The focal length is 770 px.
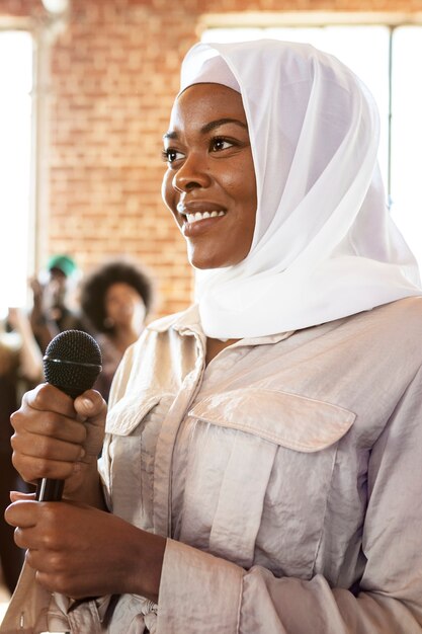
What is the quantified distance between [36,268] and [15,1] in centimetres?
207

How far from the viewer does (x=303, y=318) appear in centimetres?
142

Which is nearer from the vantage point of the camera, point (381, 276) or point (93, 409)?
point (93, 409)

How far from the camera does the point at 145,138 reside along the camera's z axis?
580 cm

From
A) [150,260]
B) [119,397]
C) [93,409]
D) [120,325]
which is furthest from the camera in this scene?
[150,260]

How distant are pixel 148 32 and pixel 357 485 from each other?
204 inches

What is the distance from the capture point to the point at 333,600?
122 cm

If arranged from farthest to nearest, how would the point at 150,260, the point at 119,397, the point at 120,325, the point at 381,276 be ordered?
the point at 150,260 > the point at 120,325 > the point at 119,397 > the point at 381,276

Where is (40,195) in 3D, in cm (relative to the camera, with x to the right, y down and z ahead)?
(-131, -93, 593)

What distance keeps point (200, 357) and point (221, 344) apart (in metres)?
0.07

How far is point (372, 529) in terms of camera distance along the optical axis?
1258mm

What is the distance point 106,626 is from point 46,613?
116mm

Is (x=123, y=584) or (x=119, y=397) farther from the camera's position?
(x=119, y=397)

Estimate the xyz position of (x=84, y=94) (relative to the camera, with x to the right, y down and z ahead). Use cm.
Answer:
(-96, -169, 584)

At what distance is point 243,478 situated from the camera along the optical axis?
1298 mm

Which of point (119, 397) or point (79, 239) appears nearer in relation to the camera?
point (119, 397)

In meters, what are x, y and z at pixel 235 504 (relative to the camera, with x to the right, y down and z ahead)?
(0.04, 0.32, 1.30)

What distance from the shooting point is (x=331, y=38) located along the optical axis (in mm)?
5781

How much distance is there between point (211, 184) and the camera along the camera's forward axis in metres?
1.52

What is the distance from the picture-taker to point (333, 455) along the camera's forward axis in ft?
4.21

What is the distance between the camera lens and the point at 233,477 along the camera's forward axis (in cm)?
131

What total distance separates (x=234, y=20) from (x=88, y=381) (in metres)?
5.20

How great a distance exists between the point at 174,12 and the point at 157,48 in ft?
0.97
